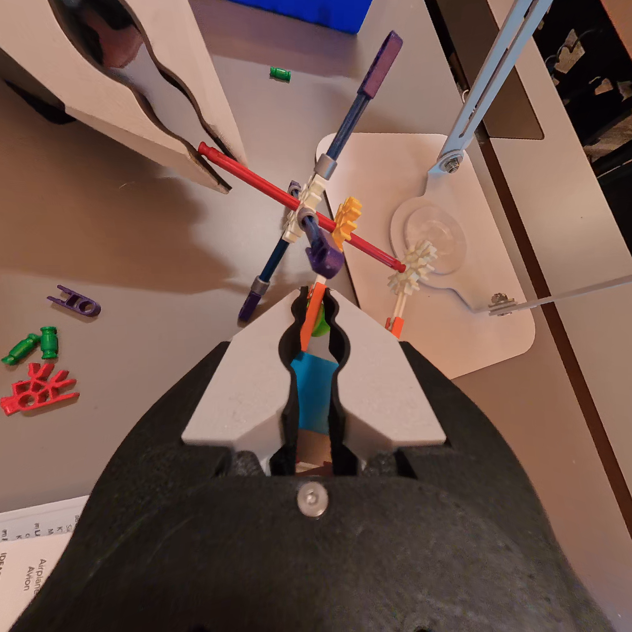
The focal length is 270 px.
What's the distance from my viewpoint to the white snowflake hub at (306, 208)? Roughly is fine. Answer in a sentence. It's 132 millimeters away.
Tell me the distance from the camera to the yellow connector at (347, 219). Roughly is fine. Tell me briefly. Close to 139 millimeters.
Pick the farther one: the red rod at (260, 186) or the surface at (139, 274). Answer in a sentence. The farther one is the surface at (139, 274).
Tell me the distance between the yellow connector at (347, 219) and the white snowflake hub at (306, 208). Roughly is fine. Tell me briefly. Approximately 23 millimeters.
